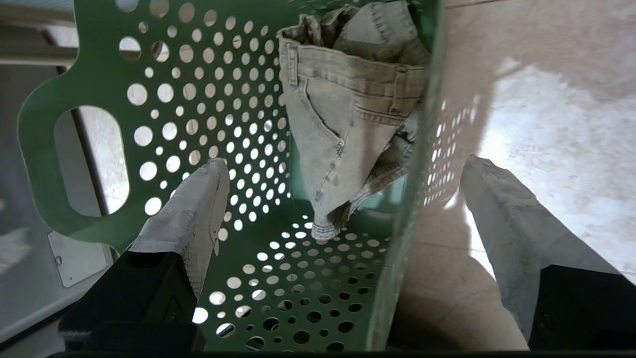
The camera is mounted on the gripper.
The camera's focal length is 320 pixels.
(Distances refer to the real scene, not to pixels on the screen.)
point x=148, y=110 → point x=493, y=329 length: 0.570 m
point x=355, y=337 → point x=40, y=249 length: 0.790 m
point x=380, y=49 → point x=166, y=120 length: 0.264 m
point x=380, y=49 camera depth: 0.398 m
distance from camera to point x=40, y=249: 0.740 m
